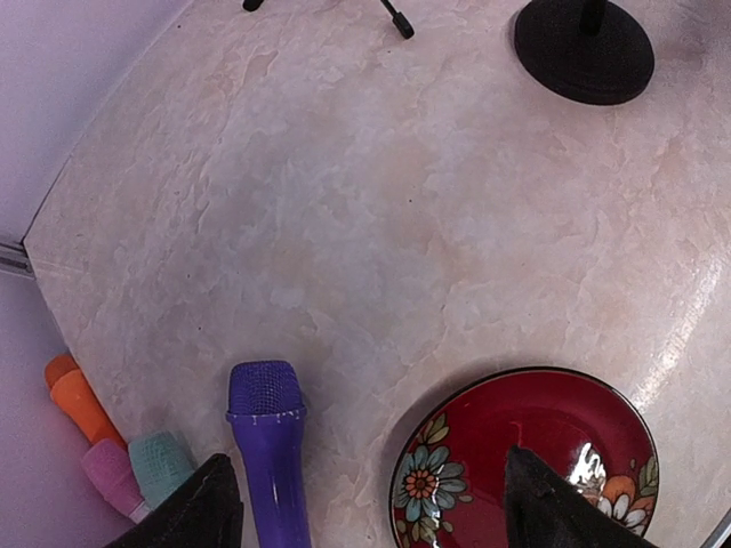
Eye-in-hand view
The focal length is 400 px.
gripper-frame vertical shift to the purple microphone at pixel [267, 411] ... down: 74 mm
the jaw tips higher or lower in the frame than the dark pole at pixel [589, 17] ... lower
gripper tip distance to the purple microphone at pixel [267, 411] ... 132 mm
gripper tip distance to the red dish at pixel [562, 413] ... 154 mm
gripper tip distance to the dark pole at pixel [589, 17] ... 306 mm
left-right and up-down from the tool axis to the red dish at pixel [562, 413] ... right: 109 mm and down: 71 mm
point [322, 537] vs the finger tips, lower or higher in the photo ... lower
